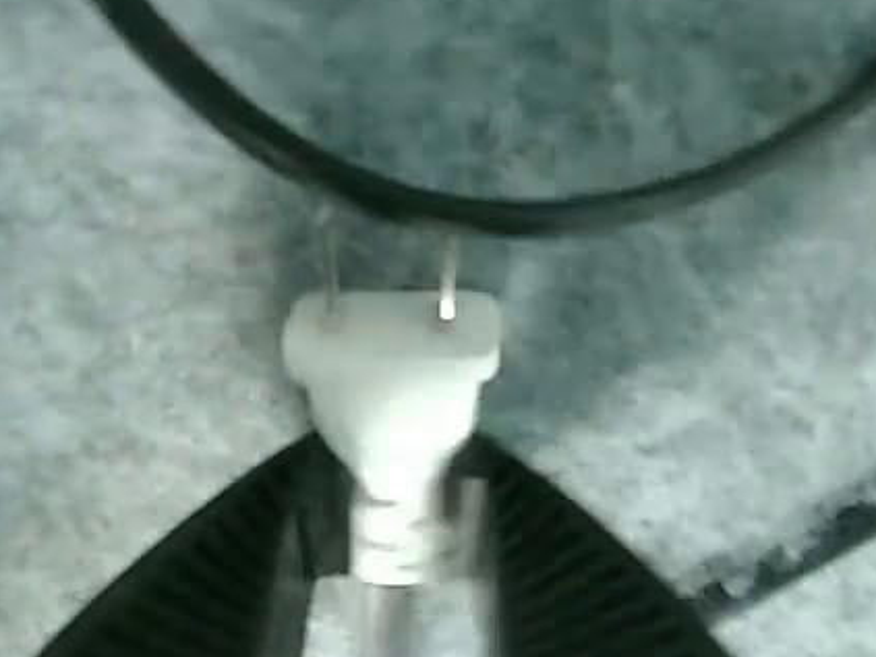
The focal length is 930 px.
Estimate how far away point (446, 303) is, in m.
0.105
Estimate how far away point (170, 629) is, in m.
0.087
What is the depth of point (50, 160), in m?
0.105
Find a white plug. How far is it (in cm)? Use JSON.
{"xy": [392, 376], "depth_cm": 10.1}
